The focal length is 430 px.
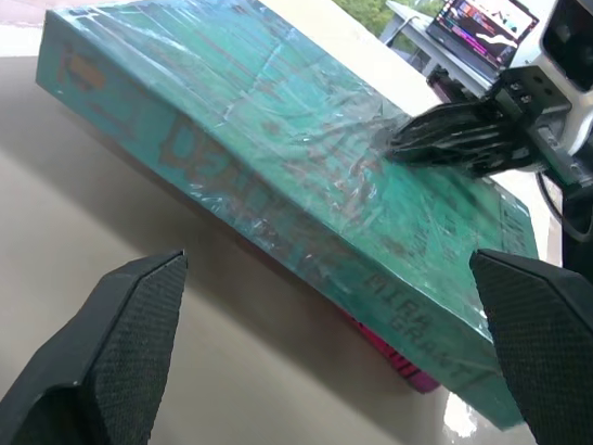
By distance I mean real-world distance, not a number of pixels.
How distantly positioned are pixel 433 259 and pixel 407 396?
0.214 feet

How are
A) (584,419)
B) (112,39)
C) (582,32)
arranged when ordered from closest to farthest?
(584,419) < (112,39) < (582,32)

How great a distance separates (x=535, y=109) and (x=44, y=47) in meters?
0.24

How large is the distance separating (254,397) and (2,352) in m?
0.08

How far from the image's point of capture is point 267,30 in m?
0.26

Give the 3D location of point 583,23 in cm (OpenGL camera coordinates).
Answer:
(14.4, 10.0, -21.8)

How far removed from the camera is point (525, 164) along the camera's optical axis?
259 millimetres

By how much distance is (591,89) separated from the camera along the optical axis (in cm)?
23.5

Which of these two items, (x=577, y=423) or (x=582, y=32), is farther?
(x=582, y=32)

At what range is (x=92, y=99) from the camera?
0.503ft

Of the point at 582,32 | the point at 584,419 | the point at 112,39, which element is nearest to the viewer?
the point at 584,419

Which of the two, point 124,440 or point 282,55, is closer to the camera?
point 124,440

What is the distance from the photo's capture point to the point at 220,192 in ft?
0.49

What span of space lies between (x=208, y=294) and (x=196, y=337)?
0.065ft

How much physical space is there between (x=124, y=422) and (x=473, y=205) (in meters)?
0.21

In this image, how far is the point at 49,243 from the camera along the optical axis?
0.451 feet

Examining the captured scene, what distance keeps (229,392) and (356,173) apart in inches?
4.02

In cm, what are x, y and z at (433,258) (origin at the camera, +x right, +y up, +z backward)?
(5.4, -1.4, -16.8)

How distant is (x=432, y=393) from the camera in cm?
19.5

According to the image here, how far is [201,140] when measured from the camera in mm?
143

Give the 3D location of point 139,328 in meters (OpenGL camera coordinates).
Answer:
(-0.027, -0.018, -0.072)

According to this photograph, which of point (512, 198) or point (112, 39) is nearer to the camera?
point (112, 39)

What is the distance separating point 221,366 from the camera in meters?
0.14
